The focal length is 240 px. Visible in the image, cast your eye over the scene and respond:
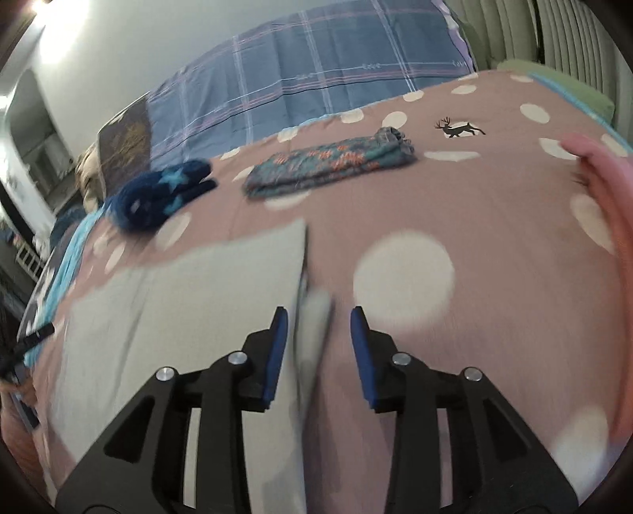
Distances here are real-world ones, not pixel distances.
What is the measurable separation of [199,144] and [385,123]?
28.75 inches

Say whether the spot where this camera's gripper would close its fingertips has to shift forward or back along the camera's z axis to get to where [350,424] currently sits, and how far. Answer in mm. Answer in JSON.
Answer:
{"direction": "back", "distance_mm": 24}

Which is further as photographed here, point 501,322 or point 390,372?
point 501,322

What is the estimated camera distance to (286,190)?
0.276 meters

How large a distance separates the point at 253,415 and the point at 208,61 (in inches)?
47.35

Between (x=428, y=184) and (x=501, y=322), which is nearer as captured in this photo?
(x=501, y=322)

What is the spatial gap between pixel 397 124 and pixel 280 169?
13.04 inches

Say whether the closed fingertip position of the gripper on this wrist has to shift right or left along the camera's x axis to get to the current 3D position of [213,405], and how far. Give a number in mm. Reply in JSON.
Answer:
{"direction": "left", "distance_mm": 30}

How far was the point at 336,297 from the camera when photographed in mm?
162

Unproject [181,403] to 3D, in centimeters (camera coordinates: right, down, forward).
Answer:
(-4.5, 5.1, 6.0)

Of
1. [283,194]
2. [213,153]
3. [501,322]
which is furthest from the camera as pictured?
[213,153]

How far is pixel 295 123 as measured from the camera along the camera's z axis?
0.745 meters

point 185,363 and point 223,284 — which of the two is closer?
point 185,363

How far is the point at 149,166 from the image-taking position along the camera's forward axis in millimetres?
901

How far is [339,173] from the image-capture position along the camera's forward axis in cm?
25.7

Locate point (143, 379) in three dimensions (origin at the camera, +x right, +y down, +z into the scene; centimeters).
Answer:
(-15.9, 11.8, 15.9)

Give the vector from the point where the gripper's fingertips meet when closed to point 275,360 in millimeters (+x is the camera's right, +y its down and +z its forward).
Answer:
(-16, 4, -45)

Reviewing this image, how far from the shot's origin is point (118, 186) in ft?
3.110

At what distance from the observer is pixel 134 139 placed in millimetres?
883

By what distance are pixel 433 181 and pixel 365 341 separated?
17.6cm

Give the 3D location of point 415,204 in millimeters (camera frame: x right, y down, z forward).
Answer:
(83, -40, 191)

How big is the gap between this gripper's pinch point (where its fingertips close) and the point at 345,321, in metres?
0.027

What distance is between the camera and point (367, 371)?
0.078m

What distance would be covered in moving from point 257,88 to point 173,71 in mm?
563

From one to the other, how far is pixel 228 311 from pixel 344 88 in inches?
32.52

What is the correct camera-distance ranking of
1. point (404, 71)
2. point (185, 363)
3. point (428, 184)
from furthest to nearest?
1. point (404, 71)
2. point (428, 184)
3. point (185, 363)

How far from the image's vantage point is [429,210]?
18.1cm
